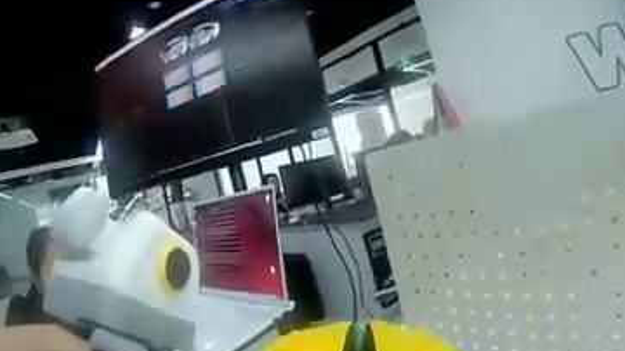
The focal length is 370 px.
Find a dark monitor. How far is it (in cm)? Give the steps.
Location: (309, 183)
Edge pixels: (309, 160), (318, 202)
Apparent size = √((318 - 309)² + (202 - 160)²) = 43 px
Actual size ≈ 38.5 cm
Distance = focal length · actual size / apparent size = 370 · 38.5 / 43 = 331.3 cm
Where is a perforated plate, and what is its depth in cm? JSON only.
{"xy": [596, 284], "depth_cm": 28.7}
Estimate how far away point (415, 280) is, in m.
0.457
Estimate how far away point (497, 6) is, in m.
2.567
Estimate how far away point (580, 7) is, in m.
2.196
